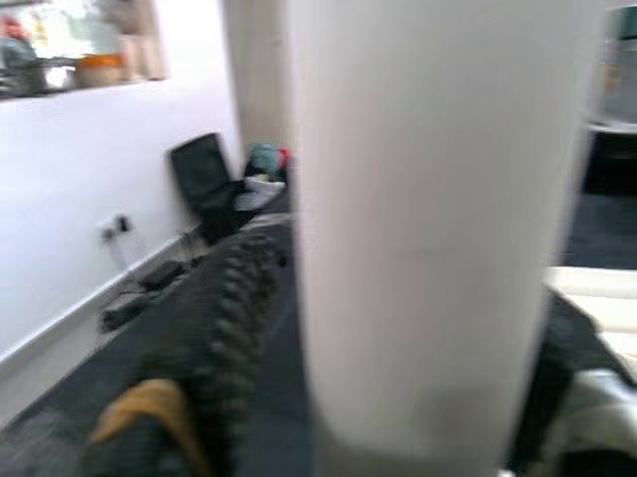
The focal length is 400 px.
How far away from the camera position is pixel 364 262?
0.198ft

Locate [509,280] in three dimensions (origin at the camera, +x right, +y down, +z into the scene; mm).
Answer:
(28, 7, 58)

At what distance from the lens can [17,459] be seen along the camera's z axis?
274mm

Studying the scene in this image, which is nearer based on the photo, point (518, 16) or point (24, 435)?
point (518, 16)

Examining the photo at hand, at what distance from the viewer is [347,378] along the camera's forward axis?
61mm

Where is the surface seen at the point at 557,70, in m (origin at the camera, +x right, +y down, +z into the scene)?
(0.034, -0.024, 0.058)

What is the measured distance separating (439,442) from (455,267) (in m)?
0.027

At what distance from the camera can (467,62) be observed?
0.057m

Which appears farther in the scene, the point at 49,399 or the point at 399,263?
the point at 49,399

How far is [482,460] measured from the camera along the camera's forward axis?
6.3 centimetres

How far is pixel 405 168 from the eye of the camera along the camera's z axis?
0.060 meters

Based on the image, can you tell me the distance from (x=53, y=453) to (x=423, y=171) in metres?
0.333

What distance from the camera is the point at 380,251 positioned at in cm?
6.0

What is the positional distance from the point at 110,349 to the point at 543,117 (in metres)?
0.400

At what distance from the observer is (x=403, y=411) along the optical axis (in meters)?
0.059

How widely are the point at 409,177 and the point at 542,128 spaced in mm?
21

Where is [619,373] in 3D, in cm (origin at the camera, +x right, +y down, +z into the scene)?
(4.7, 2.2, 6.3)

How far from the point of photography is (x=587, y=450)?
0.062 m

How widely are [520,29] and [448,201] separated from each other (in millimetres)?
26
